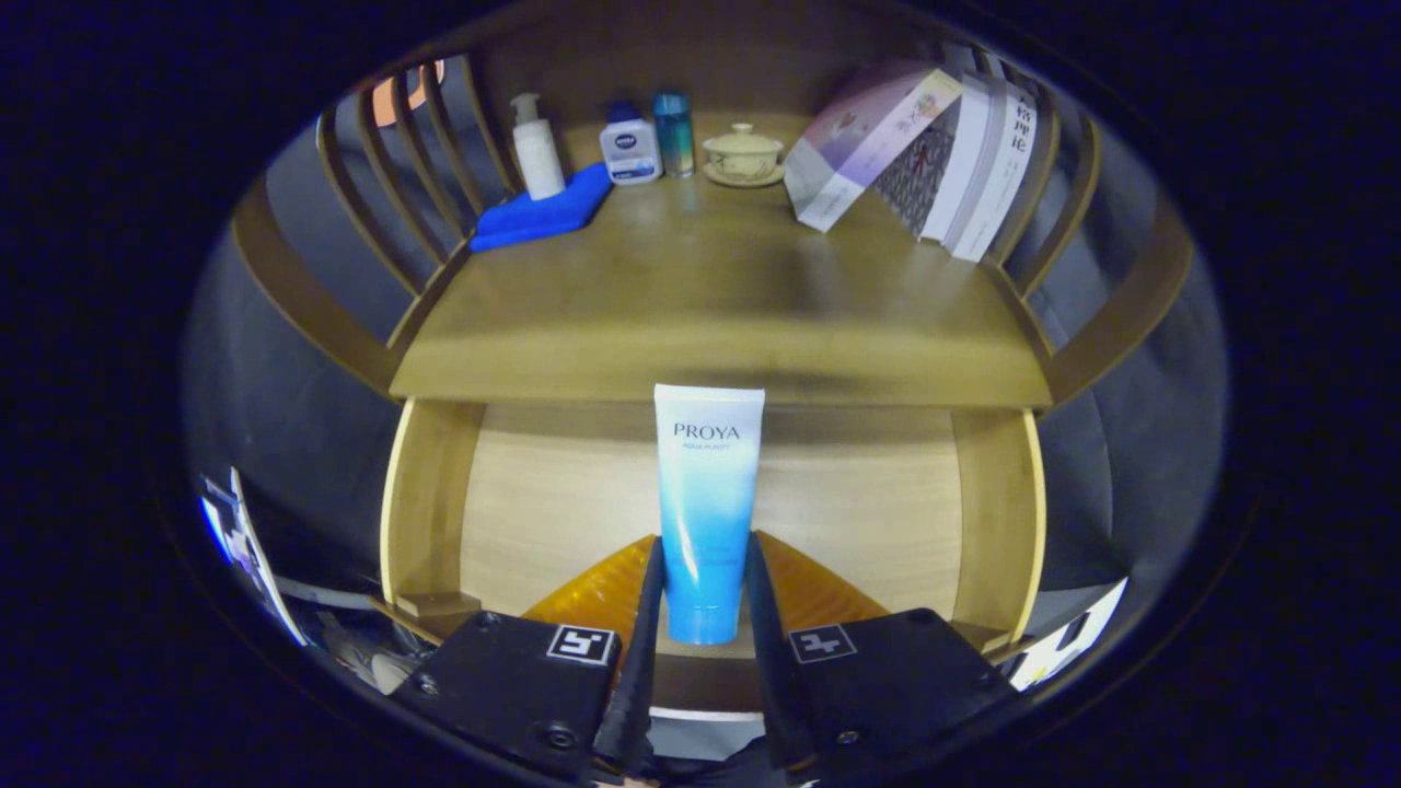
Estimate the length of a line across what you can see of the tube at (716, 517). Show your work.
Physical span: about 3.3 cm
Edge pixels: (660, 514), (751, 519)
Span in pixels = sqrt((751 - 660)^2 + (519 - 514)^2) = 91 px
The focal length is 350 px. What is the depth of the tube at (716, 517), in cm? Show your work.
Depth = focal length * physical span / span in pixels = 350 * 3.3 / 91 = 12.7 cm
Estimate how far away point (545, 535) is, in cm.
25.9
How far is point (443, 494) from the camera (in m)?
0.241
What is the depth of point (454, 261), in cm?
26.0
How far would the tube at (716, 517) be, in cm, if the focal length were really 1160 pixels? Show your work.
Depth = focal length * physical span / span in pixels = 1160 * 3.3 / 91 = 42.1 cm
